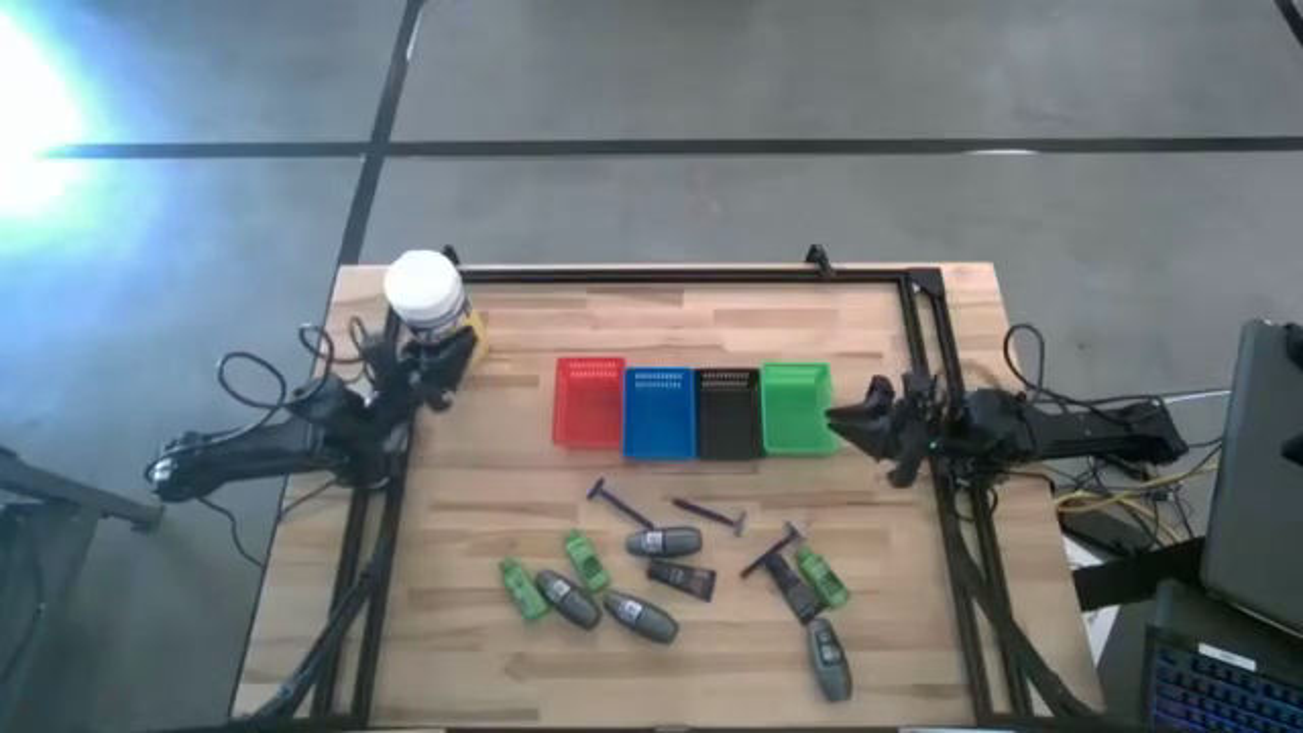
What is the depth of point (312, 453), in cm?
83.2
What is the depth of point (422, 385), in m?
0.781
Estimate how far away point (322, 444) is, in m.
0.813
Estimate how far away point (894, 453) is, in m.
0.826
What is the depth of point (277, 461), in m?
0.913
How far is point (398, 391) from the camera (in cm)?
84.0
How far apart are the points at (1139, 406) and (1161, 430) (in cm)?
3.9
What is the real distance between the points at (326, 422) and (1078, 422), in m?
0.957
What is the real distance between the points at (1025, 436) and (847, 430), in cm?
22.9
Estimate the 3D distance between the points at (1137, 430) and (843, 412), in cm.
38.2
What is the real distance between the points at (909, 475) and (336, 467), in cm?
75.9
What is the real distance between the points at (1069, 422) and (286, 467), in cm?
107.4
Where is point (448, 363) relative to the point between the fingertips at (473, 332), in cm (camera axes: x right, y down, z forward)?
-2.1, 4.2, -3.8
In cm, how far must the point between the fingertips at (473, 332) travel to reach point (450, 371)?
6.5
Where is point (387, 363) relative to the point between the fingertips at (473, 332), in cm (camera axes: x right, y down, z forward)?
-9.4, 4.2, -5.5
